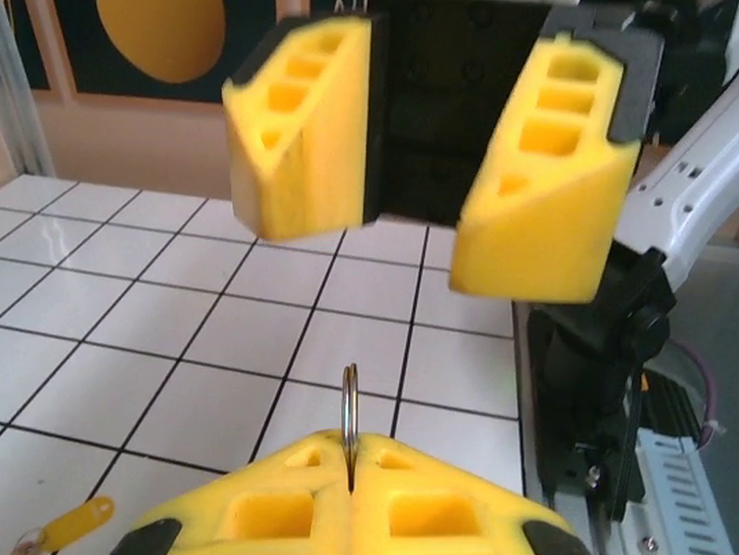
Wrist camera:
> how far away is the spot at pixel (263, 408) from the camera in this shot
~0.447 metres
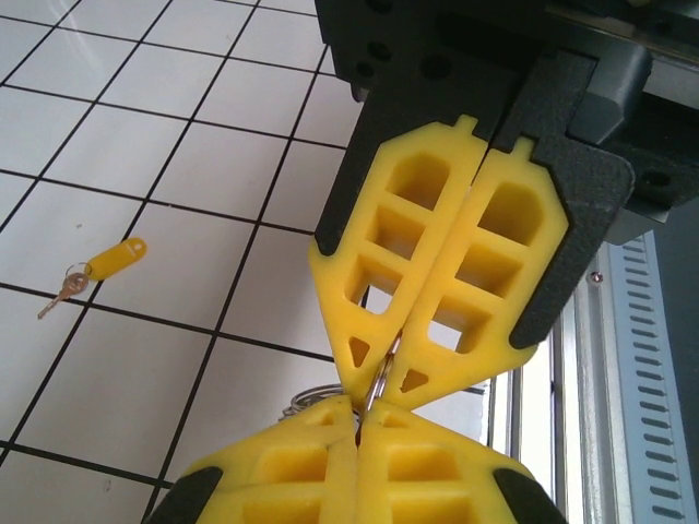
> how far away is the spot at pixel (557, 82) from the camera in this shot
~0.080 metres
